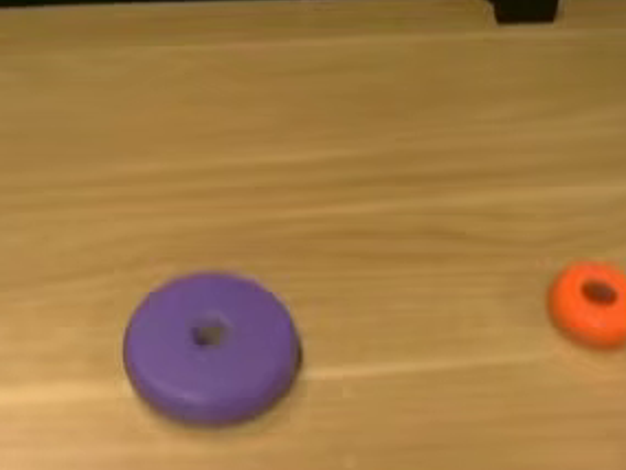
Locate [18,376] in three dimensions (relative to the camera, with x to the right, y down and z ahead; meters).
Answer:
(-0.132, 0.063, 0.386)

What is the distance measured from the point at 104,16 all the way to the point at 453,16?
0.859 feet

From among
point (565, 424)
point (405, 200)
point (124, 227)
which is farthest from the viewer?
point (405, 200)

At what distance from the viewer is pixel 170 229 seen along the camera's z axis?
45.9 cm

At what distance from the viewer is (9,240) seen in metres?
0.446

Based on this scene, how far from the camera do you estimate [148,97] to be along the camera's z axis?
1.791ft

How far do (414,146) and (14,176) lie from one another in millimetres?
237

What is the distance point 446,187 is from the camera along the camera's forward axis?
49.9 cm

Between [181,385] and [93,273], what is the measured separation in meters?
0.098

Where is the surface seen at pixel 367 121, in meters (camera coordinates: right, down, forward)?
(0.034, -0.072, 0.539)

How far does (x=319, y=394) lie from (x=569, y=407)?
0.362 ft

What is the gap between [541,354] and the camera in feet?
1.361

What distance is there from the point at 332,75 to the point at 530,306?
0.220 m

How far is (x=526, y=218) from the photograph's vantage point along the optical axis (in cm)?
48.4

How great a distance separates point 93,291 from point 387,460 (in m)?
0.163

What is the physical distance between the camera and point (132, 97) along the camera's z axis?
0.545 metres

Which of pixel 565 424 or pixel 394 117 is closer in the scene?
pixel 565 424

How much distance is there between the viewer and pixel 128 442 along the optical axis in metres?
0.367

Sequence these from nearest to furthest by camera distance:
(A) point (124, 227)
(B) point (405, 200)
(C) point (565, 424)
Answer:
(C) point (565, 424), (A) point (124, 227), (B) point (405, 200)

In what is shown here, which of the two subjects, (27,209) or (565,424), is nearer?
(565,424)

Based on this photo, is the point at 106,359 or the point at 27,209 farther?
the point at 27,209

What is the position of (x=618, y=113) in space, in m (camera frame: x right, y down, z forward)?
(0.197, -0.080, 0.563)

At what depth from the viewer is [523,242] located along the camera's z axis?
1.539 feet
